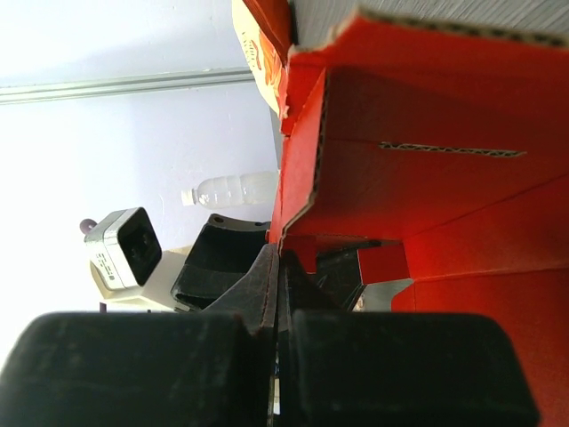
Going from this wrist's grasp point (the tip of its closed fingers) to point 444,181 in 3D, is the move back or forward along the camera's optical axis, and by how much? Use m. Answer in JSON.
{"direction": "back", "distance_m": 0.044}

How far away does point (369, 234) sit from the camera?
6.87 inches

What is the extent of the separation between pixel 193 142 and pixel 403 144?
855 millimetres

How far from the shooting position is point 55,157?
846 millimetres

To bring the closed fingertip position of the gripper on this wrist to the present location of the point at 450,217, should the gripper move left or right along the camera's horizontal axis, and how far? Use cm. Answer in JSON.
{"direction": "right", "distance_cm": 7.0}

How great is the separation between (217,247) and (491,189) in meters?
0.189

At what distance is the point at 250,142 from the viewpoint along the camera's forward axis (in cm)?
90.0

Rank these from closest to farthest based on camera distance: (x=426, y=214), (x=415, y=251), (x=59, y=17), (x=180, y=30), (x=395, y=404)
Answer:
(x=395, y=404) < (x=426, y=214) < (x=415, y=251) < (x=59, y=17) < (x=180, y=30)

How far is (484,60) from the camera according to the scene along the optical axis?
0.056 meters

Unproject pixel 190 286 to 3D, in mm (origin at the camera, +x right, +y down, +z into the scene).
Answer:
(-54, 41, 197)

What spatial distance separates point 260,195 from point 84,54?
0.495 m

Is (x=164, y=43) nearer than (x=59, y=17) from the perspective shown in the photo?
No

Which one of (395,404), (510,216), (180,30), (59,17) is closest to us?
(395,404)

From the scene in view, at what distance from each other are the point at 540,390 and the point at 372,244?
0.098m

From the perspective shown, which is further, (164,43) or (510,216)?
(164,43)

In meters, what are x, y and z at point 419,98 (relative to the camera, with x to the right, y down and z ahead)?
(0.026, -0.023, 0.068)

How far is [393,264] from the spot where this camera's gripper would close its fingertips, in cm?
7.2

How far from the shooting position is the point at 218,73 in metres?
0.883

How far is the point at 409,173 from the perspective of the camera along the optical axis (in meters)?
0.102

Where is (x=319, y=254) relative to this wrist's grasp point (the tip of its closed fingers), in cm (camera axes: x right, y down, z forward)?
(2.2, 0.6, 5.1)

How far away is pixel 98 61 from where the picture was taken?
775 millimetres

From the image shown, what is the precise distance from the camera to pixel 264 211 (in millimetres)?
874

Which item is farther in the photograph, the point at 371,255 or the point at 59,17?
the point at 59,17

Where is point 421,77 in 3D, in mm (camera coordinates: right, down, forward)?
(24, -24, 62)

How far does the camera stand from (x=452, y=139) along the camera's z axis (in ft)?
0.269

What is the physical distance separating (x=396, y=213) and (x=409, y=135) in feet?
0.202
